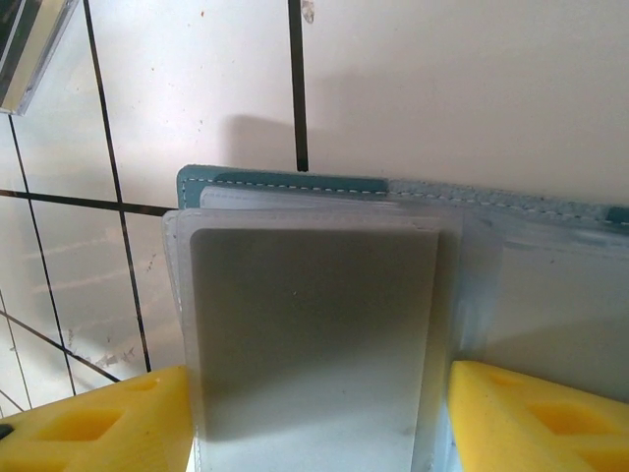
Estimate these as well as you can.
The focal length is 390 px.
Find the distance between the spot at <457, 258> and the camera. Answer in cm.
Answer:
Approximately 8.0 cm.
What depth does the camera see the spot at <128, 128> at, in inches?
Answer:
Approximately 5.9 in.
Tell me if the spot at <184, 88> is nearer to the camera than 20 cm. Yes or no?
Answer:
Yes.
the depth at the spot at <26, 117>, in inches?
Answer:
Approximately 7.9 in.
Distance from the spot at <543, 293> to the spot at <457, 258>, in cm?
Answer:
Approximately 1.7 cm.
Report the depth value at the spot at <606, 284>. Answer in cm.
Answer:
Approximately 6.8 cm.
